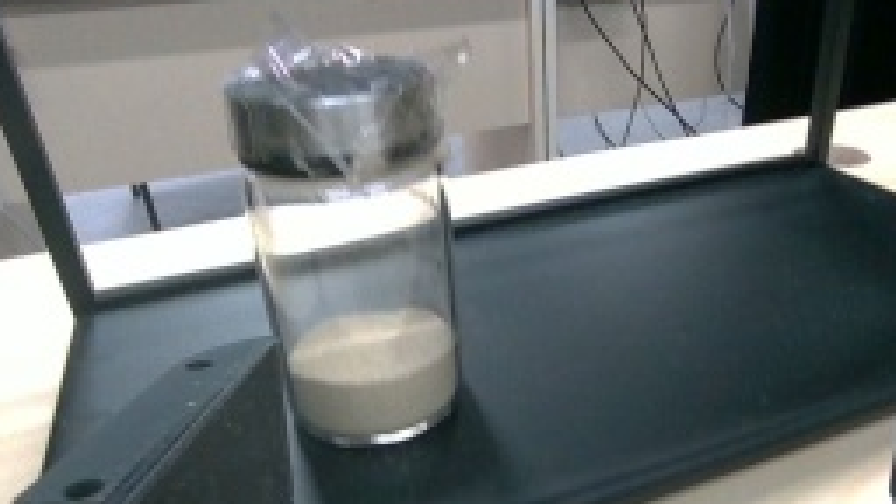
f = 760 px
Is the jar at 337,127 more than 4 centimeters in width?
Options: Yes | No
Yes
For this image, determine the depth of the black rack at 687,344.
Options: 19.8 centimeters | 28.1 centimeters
28.1 centimeters
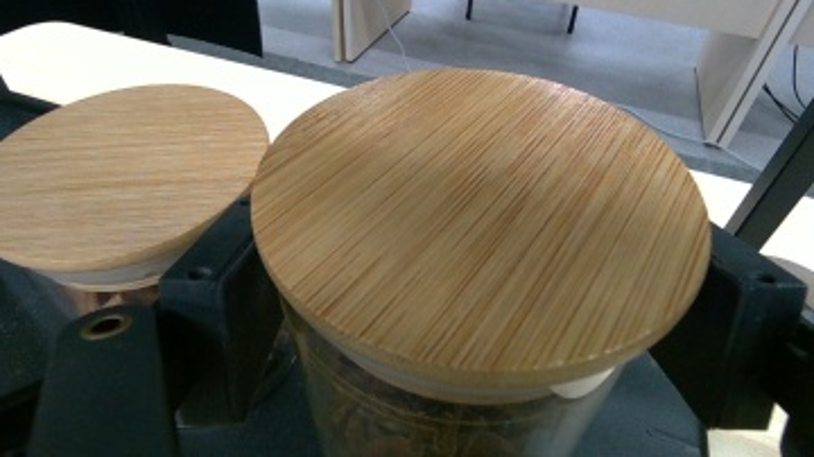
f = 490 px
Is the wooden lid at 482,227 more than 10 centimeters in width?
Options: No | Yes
No
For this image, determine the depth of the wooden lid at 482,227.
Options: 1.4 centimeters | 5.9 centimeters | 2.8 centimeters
5.9 centimeters
